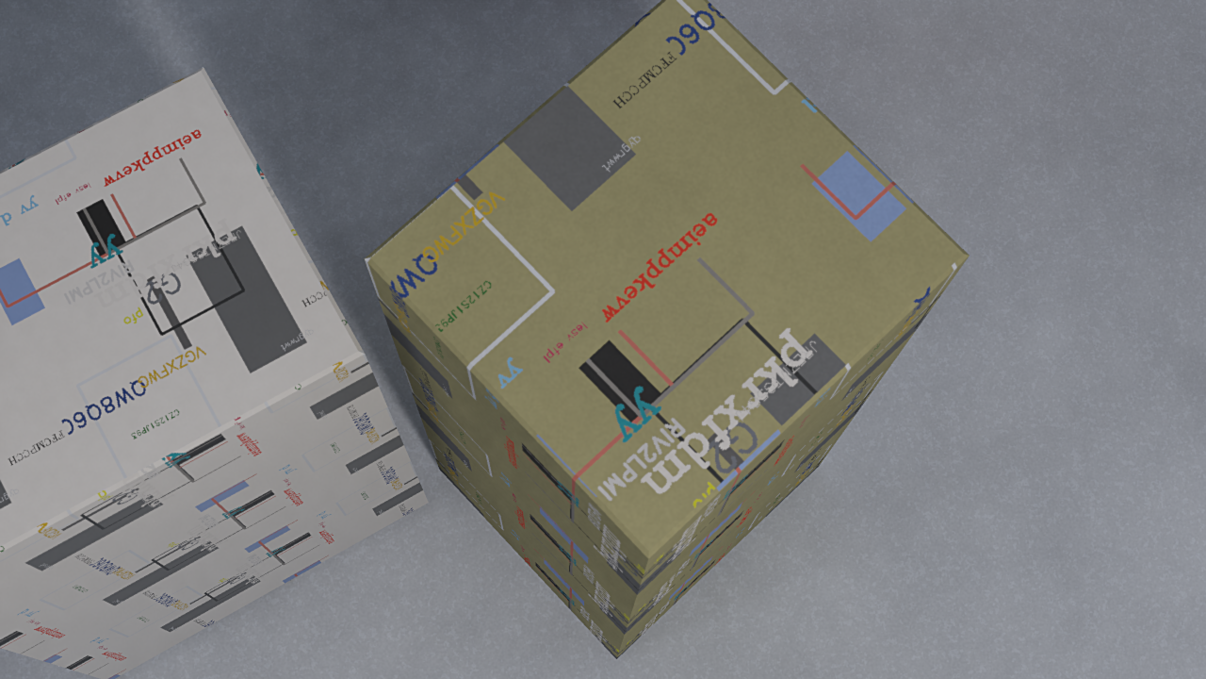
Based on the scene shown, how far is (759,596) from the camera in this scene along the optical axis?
0.492m

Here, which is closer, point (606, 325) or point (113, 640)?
point (606, 325)

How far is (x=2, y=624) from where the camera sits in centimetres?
37.2

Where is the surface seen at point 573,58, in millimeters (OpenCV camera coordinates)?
(-8, -80, 529)

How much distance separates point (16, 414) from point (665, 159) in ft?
0.410

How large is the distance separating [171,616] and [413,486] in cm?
6.6

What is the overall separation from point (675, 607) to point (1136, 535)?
0.126 m

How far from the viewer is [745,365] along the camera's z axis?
0.307 m

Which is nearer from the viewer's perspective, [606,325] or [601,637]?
[606,325]

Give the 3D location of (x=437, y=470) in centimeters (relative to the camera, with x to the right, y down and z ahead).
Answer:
(-4.4, 3.5, 49.8)

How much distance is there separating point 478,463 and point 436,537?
0.094m

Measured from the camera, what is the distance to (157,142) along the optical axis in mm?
346

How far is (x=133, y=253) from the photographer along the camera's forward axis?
0.341 metres

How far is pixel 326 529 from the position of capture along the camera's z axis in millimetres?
456

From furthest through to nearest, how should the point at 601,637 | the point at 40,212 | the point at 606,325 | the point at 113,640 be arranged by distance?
the point at 601,637 > the point at 113,640 > the point at 40,212 > the point at 606,325

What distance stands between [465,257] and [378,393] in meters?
0.065

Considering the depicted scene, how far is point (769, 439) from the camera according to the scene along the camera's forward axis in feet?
0.998

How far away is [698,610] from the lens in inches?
19.30

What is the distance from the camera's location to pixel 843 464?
1.644ft

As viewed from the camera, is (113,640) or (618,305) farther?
(113,640)

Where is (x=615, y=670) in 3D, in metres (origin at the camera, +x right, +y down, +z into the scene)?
(0.003, 0.086, 0.486)

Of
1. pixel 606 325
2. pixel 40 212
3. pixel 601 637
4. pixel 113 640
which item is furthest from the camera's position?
pixel 601 637

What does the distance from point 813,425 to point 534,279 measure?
0.071 metres
